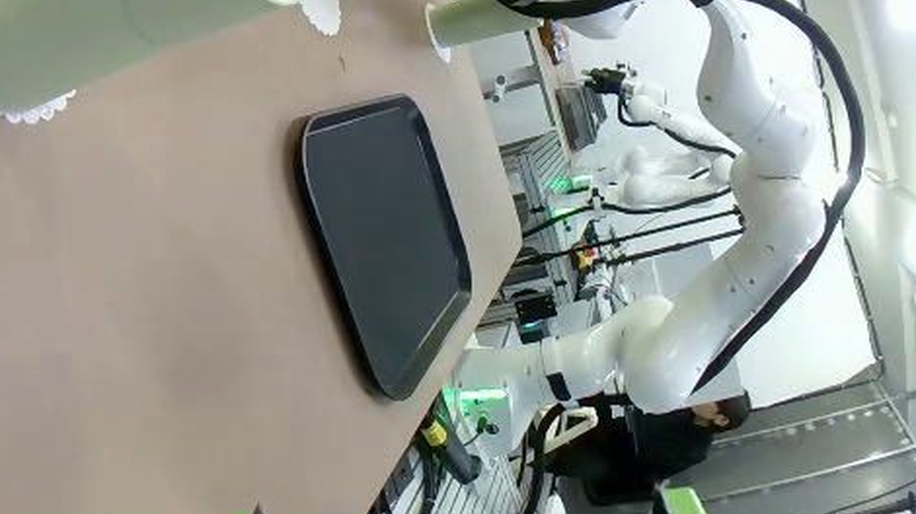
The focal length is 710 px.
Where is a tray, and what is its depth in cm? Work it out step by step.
Position in the image: (384, 240)
Endpoints: (346, 107), (428, 369)
Apparent size = √((428 - 346)² + (369 - 107)²) = 275 px
Actual size ≈ 26.7 cm
Distance = focal length × actual size / apparent size = 710 × 26.7 / 275 = 68.9 cm
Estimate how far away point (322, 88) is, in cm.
62.4
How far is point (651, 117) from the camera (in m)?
2.593
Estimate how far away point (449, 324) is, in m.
0.780
